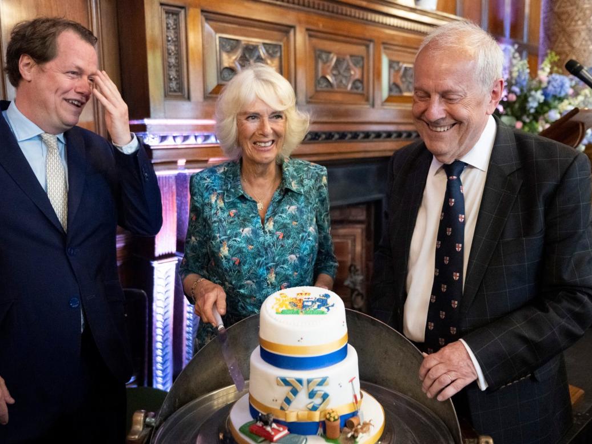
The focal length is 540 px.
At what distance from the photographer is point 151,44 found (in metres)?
2.10

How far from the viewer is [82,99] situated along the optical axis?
1.52 meters

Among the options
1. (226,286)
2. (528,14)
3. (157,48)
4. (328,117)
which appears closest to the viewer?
(226,286)

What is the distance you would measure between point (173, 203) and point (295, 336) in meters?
1.45

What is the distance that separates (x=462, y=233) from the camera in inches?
53.5

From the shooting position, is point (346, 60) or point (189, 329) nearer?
point (189, 329)

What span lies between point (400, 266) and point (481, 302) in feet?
0.85

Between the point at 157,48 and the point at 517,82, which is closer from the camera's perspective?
the point at 157,48

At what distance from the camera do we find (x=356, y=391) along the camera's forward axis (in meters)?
1.01

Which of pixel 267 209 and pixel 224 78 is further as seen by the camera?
pixel 224 78

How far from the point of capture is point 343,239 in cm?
345

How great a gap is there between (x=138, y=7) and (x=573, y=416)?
2.73 meters

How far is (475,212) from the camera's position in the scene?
1.38 m

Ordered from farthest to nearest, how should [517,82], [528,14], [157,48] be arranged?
[528,14] → [517,82] → [157,48]

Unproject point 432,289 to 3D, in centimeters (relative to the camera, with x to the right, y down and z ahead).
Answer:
(35, 17, 139)

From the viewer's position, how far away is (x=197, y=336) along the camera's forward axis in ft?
5.97

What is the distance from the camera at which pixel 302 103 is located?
2752mm

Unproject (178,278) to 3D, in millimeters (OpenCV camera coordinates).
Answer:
(-525, 252, 2399)

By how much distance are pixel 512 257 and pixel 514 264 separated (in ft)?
0.05

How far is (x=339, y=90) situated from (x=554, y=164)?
1.81 m

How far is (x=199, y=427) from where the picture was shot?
3.43 ft

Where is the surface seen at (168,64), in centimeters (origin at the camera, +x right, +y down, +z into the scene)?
(-52, -64, 218)

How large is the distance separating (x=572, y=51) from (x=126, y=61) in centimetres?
361
